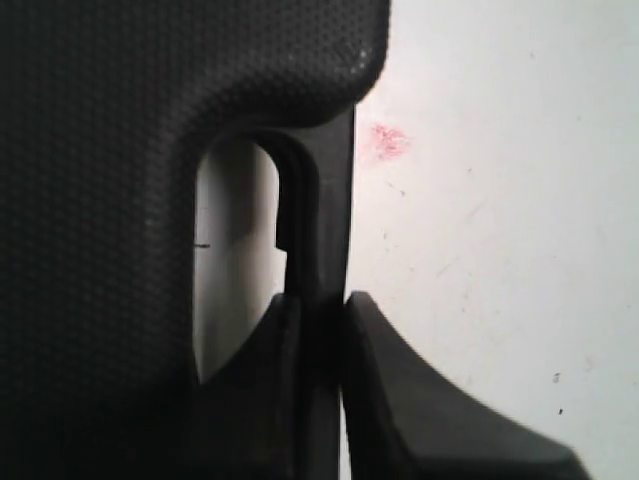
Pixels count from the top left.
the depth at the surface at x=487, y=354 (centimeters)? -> ~18.5 cm.
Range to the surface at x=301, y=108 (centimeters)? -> ~8.7 cm.
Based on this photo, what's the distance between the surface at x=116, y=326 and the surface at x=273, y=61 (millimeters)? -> ~49 mm.
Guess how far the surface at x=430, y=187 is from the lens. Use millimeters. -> ~166 mm.
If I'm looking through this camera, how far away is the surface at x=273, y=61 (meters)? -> ~0.081 m.
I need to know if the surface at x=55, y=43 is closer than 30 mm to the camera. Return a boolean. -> False
